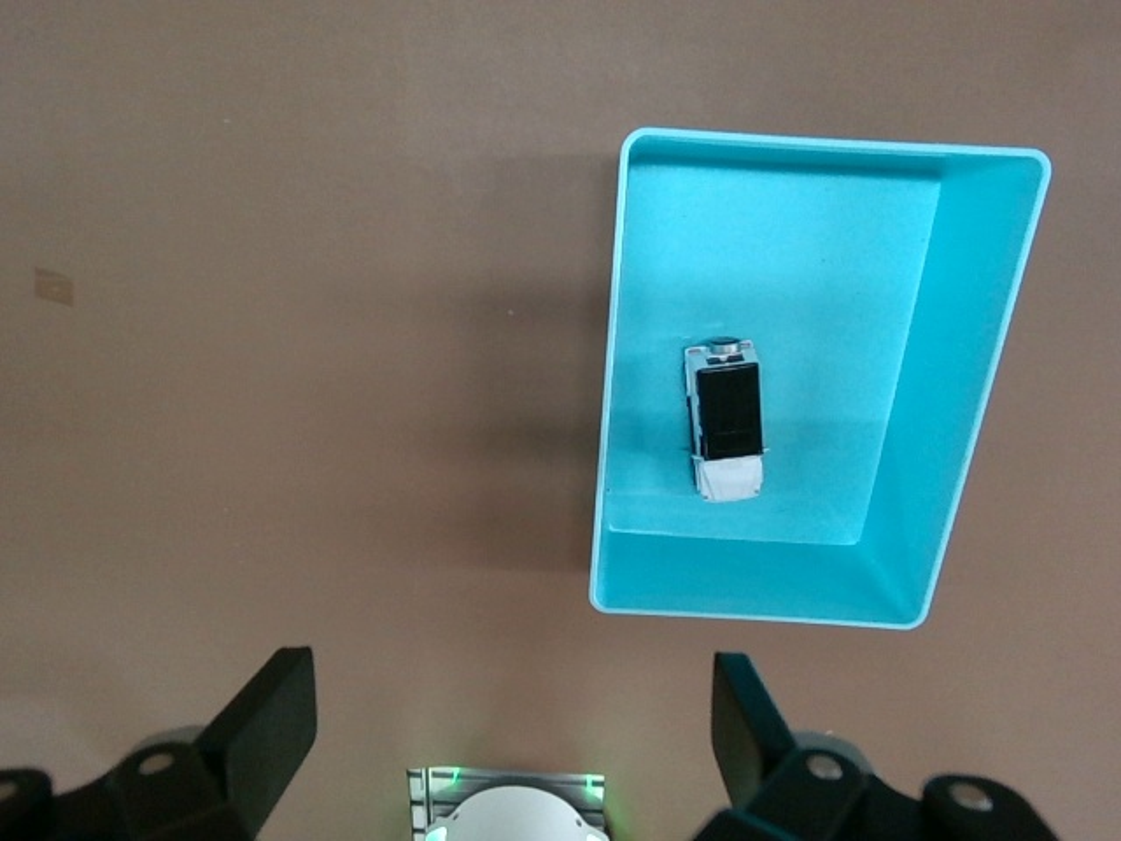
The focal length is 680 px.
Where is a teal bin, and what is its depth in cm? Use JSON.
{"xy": [866, 261], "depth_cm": 49.3}
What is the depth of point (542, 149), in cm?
47.3
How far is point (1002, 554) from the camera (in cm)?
57.0
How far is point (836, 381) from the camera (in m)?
0.52
